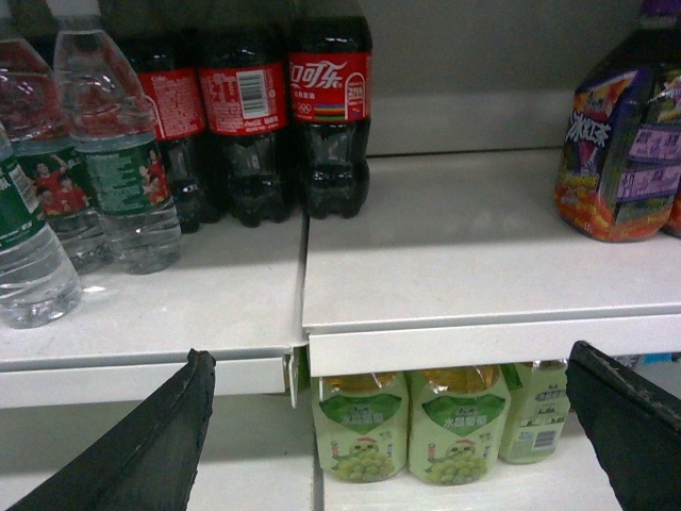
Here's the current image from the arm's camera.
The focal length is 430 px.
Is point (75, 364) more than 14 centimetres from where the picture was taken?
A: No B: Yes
B
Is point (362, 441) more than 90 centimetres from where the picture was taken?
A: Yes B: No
B
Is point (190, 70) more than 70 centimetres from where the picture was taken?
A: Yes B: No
B
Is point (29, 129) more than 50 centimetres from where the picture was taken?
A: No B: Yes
A
